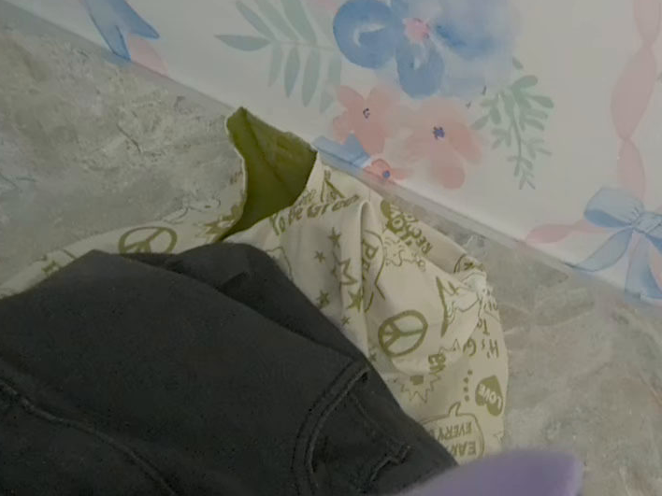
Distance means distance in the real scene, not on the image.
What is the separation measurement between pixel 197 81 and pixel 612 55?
0.362 m

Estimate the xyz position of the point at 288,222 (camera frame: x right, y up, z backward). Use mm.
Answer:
(-22, 16, -412)

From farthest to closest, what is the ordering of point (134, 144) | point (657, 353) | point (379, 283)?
point (657, 353) → point (134, 144) → point (379, 283)

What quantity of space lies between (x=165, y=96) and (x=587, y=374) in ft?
1.392

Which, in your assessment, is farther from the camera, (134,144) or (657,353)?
(657,353)

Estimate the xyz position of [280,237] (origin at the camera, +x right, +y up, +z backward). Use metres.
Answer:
(-0.026, 0.008, -0.415)

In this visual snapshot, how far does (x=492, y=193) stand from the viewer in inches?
24.00

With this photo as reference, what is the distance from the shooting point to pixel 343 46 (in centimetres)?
53.5

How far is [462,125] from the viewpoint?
1.846 feet

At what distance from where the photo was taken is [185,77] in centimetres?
59.3

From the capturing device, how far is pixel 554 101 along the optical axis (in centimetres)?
52.3

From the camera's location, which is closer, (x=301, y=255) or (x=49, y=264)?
(x=301, y=255)

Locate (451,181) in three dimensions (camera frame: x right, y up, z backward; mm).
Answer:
(116, 60, -610)

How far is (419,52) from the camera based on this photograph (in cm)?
52.3

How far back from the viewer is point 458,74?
527 millimetres

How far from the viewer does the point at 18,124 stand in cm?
50.3

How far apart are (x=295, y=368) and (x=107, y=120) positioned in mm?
270

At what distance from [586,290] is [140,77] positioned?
0.443 metres

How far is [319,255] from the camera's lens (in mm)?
407

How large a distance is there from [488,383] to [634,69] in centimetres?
27.4

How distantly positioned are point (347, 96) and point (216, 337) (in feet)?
0.906

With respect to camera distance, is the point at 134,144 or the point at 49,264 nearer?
the point at 49,264

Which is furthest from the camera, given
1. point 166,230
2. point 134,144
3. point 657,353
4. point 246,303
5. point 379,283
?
point 657,353
